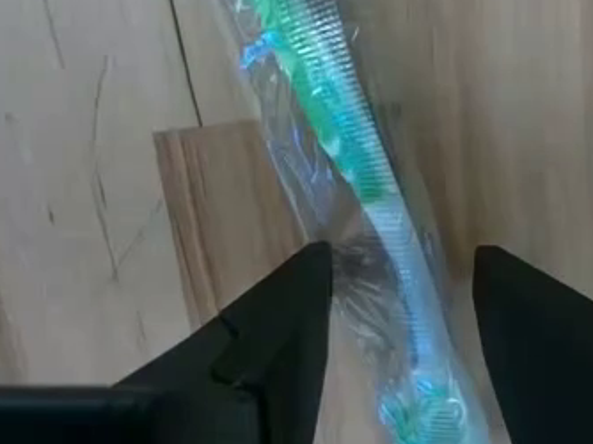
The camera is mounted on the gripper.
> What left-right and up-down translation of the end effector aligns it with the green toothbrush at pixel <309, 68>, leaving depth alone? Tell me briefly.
Translate 1.7 centimetres left and 4.0 centimetres up.
